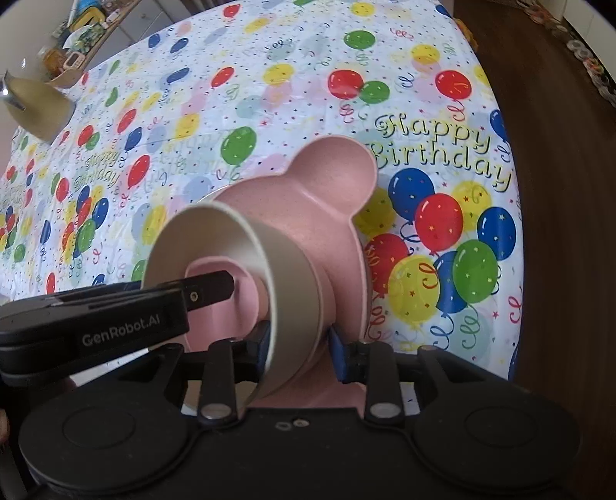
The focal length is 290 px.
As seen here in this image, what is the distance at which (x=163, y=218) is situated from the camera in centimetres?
29.8

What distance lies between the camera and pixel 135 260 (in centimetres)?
30.0

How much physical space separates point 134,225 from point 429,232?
1.083ft

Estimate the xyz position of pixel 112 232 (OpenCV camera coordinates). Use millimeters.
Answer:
(-255, -39, 324)

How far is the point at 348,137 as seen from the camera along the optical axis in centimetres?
19.5

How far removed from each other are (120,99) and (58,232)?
27.8 centimetres

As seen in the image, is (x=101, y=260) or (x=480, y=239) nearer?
(x=480, y=239)

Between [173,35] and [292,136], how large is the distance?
1.523 feet

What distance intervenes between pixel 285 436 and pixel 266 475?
0.038 ft

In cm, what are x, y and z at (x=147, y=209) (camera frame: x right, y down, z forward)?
(-19.1, -6.5, 31.2)

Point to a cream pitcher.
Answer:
(38, 108)

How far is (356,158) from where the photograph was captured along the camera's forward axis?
7.64 inches

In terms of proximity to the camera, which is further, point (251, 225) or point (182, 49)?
point (182, 49)

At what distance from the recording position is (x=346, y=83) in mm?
275

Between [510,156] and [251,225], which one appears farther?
[510,156]

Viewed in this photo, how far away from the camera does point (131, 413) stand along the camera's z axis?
0.163ft

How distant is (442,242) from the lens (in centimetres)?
21.7

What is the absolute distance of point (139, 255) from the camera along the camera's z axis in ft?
0.984
